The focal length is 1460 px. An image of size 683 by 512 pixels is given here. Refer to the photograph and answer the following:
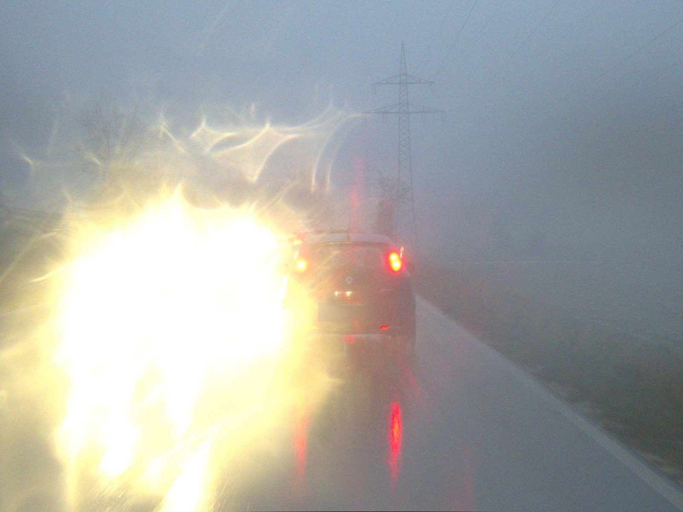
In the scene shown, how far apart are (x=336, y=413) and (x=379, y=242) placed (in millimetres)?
2057

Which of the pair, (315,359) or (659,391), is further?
(315,359)

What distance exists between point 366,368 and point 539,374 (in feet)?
8.03

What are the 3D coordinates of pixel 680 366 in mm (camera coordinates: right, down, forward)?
(3601, 1168, 15508)

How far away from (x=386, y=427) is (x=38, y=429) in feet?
21.9

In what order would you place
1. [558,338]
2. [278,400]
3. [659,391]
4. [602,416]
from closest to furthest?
1. [602,416]
2. [659,391]
3. [278,400]
4. [558,338]

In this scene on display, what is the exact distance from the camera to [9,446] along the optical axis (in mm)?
10343

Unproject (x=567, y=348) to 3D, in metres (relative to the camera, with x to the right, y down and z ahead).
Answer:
(2.76, 1.13, 17.80)

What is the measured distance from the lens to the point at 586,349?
16984 millimetres

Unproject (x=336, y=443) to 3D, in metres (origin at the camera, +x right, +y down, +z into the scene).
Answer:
(-0.06, 2.16, 17.05)

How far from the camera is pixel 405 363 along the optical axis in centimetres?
1707

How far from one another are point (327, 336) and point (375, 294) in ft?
2.45

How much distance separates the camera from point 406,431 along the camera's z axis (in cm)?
1712

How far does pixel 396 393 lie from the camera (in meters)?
17.1

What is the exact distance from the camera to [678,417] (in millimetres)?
11769

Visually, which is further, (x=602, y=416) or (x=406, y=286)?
(x=406, y=286)

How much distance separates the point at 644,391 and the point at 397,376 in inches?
167

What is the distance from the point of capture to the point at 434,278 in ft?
56.5

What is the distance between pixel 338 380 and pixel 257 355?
38.9 inches

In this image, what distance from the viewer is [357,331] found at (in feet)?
56.1

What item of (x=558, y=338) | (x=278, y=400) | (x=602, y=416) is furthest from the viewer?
(x=558, y=338)

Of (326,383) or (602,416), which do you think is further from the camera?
(326,383)

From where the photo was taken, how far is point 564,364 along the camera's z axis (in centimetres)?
1465
